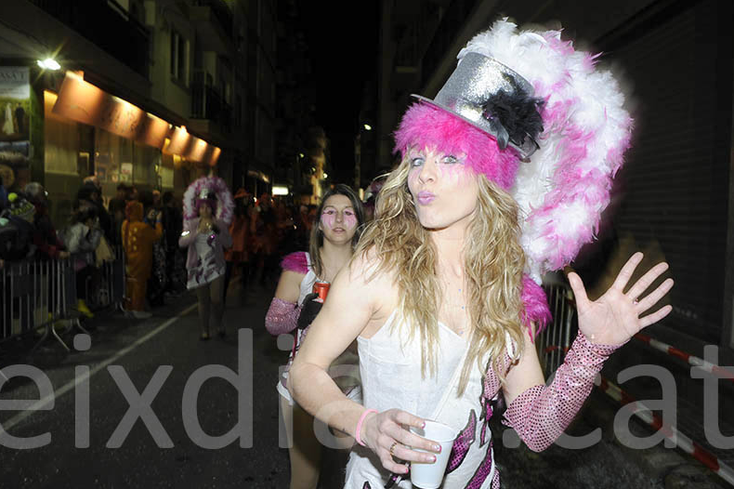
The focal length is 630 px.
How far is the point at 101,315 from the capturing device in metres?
10.3

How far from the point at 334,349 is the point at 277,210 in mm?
16769

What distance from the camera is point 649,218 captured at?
25.0 ft

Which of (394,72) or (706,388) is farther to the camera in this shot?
(394,72)

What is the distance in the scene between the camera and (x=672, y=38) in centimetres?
706

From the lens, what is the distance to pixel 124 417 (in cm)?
549

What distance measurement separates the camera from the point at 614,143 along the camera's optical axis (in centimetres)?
203

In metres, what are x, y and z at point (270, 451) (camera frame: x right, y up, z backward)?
(-0.75, -1.60, -4.91)

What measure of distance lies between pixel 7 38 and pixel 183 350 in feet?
21.5

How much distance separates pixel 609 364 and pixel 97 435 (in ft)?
18.8

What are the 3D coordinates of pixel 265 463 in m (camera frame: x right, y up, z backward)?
(-0.75, -1.62, -4.69)

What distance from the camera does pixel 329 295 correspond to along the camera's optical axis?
1.87m

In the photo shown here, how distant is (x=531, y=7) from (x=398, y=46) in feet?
88.9

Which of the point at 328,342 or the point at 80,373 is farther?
the point at 80,373

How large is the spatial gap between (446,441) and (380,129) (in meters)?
43.9

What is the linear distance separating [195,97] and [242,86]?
12.1 m

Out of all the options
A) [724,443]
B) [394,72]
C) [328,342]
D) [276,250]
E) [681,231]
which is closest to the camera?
[328,342]

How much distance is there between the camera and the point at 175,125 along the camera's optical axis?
20.3 metres

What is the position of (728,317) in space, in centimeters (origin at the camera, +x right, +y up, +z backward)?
(322, -65, -565)

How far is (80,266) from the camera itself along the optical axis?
30.8 feet

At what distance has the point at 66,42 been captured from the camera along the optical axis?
12127 mm

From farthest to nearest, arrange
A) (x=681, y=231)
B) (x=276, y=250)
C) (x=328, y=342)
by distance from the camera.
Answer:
(x=276, y=250)
(x=681, y=231)
(x=328, y=342)

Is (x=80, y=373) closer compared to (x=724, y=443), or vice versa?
(x=724, y=443)
